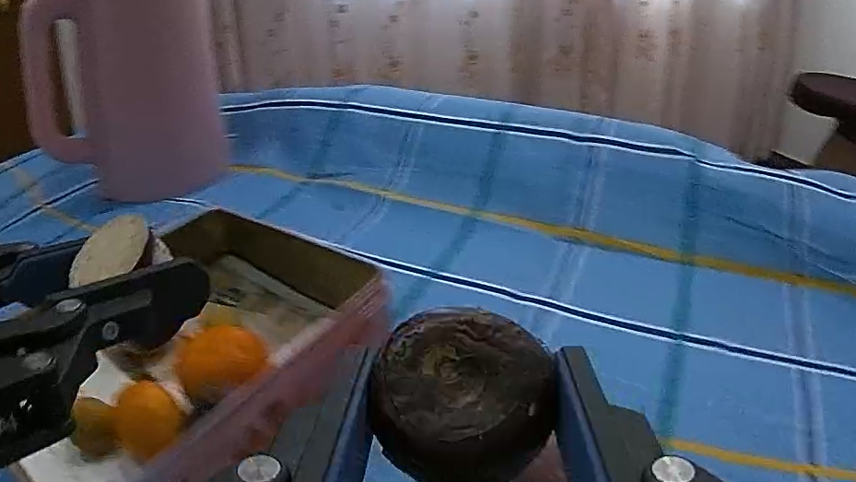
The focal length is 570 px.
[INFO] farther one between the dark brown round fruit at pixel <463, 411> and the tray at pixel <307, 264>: tray
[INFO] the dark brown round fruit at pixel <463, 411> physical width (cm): 4
